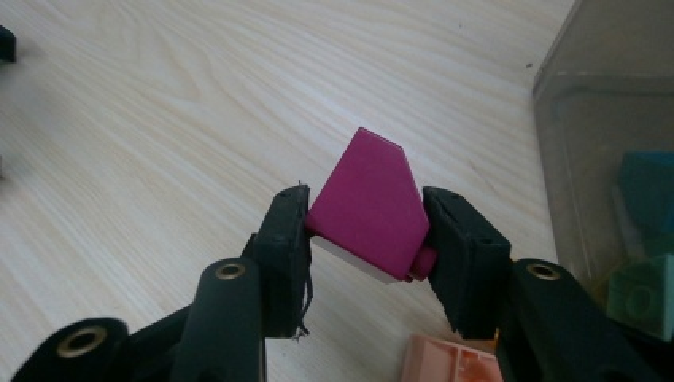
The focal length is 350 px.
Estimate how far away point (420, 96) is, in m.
0.203
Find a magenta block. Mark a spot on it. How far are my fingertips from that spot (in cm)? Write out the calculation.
Where the fingertips would meet: pixel (363, 210), depth ~ 11.2 cm
Magenta block: pixel (367, 204), depth ~ 9.0 cm
Forward = object depth - fingertip depth = 9.0 - 11.2 = -2.2 cm
Right of the fingertips ~ -0.1 cm
Down from the fingertips ~ -0.3 cm
Distance = sqrt(forward**2 + right**2 + down**2) = sqrt((-2.2)**2 + (-0.1)**2 + (-0.3)**2) = 2.2 cm
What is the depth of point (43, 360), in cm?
4.9
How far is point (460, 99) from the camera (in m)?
0.201
